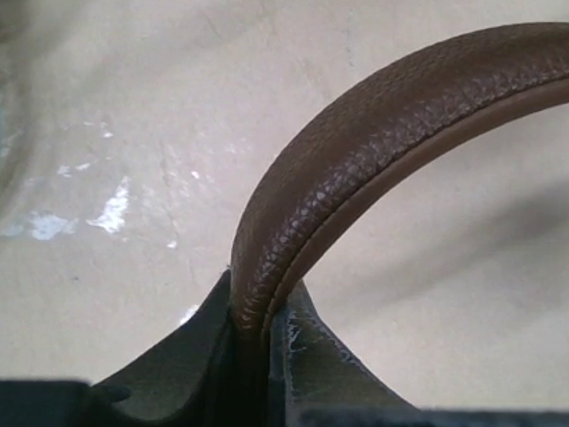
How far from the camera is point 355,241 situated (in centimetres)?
29.8

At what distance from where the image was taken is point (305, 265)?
10.4 cm

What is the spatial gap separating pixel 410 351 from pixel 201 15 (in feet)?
0.647

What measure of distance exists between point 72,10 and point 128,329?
0.164 meters

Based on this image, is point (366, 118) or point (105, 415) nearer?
point (105, 415)

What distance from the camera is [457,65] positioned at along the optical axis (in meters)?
0.101

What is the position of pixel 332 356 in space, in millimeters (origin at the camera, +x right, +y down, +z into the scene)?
(7, 22, 91)

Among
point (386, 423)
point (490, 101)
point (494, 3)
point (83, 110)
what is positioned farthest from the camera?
point (83, 110)

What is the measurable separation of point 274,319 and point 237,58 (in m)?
0.207

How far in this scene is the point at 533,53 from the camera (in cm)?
9.9

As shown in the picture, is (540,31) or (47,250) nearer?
(540,31)

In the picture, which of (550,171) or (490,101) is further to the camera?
(550,171)

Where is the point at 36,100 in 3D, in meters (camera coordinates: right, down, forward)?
(-0.126, -0.057, 0.301)

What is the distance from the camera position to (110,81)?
0.975 feet

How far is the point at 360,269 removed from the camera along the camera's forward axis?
0.300 meters

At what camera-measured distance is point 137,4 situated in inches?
11.44

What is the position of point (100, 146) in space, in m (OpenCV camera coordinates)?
(-0.093, -0.034, 0.302)

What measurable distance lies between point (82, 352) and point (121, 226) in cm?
7.1

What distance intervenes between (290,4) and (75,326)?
19.8 centimetres

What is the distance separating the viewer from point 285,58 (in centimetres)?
28.8

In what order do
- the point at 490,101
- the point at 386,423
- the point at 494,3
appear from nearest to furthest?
1. the point at 386,423
2. the point at 490,101
3. the point at 494,3

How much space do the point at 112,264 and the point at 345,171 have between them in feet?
0.772

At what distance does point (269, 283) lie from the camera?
4.10 inches
